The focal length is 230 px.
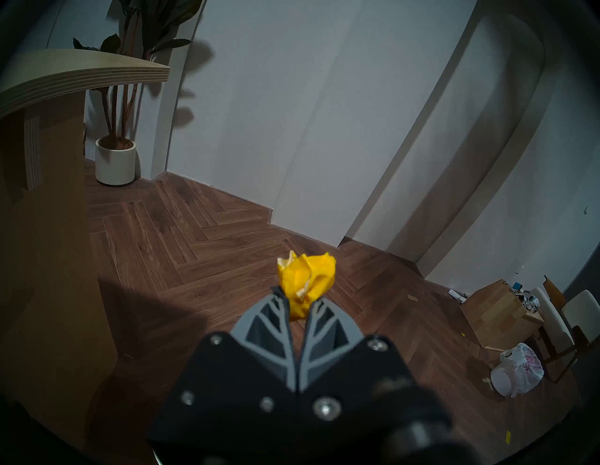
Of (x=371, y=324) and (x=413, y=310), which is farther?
(x=413, y=310)

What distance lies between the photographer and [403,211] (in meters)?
1.64

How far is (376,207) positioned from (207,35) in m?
1.50

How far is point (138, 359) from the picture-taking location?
59.6cm

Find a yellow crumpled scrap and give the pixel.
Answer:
[306,280]

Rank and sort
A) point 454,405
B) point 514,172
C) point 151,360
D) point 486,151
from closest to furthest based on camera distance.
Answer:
point 151,360 < point 454,405 < point 514,172 < point 486,151

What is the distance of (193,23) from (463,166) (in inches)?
74.04

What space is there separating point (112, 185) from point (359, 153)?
4.527 feet

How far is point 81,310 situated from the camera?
1.117 ft

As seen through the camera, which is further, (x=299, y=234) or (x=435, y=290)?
(x=435, y=290)

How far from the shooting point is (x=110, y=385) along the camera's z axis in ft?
1.64

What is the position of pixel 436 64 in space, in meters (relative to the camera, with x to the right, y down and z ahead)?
(0.702, -0.844, 0.968)

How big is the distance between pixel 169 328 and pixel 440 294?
1.79m

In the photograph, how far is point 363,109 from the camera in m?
1.11

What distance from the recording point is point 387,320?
1.18m

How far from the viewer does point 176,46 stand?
36.12 inches

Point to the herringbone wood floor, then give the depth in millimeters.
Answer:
[195,247], 1046 millimeters

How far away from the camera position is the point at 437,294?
1620 mm

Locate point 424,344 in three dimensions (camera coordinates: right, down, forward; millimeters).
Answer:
(680, 599, 1130)
